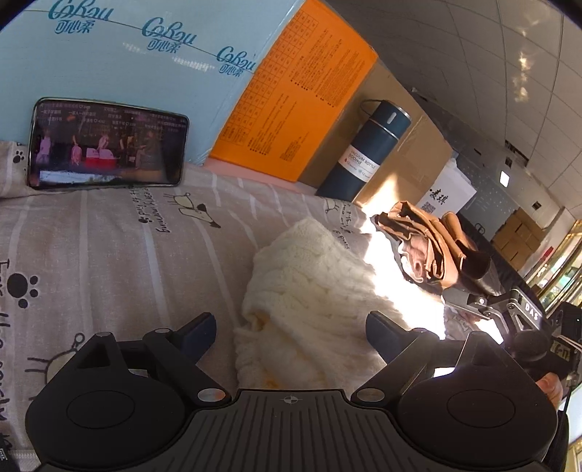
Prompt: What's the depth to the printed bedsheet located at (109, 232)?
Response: 14.6 cm.

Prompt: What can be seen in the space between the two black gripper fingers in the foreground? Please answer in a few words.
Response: A fuzzy cream cloth

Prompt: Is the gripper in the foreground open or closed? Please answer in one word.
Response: Open

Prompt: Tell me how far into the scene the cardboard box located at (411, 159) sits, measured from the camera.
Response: 57.0 cm.

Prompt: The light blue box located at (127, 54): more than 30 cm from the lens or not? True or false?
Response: False.

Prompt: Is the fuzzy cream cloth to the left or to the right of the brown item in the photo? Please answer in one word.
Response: Left

